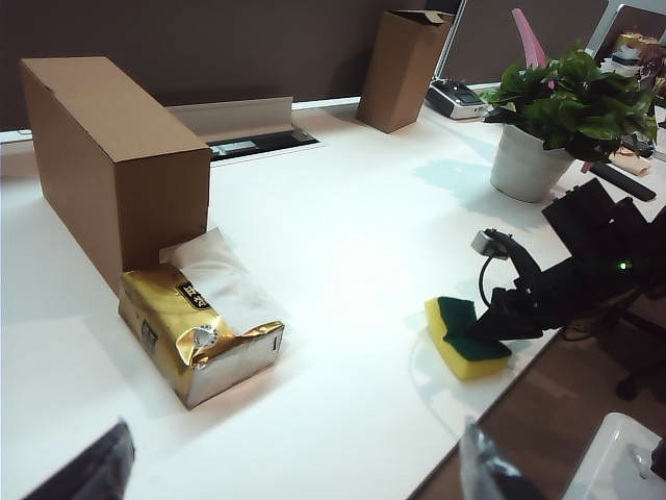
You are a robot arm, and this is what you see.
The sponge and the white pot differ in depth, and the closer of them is the sponge.
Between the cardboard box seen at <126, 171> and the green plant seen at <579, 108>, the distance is 0.726 meters.
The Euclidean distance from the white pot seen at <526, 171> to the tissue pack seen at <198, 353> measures 0.752 meters.
